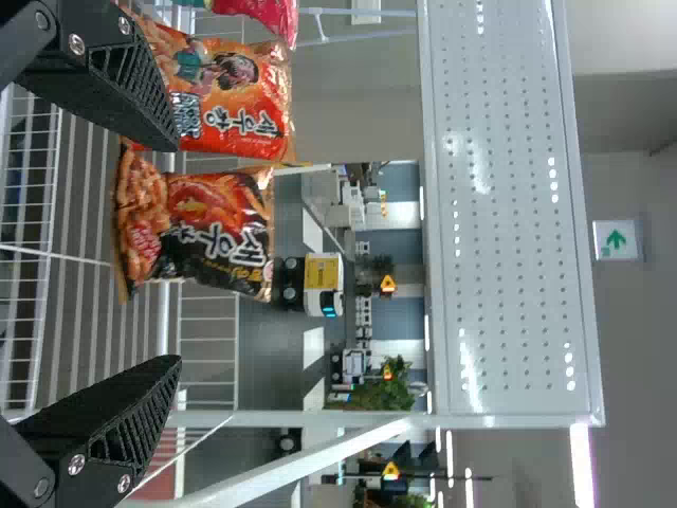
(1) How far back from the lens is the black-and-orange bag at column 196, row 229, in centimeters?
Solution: 45.7 cm
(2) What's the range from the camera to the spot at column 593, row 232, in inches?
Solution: 91.2 in
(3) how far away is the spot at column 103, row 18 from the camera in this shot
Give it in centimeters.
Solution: 10.8 cm
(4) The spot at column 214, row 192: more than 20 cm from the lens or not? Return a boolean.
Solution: true
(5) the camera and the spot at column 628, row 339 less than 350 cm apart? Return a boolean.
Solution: true
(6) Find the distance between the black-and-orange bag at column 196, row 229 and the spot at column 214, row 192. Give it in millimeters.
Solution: 47 mm
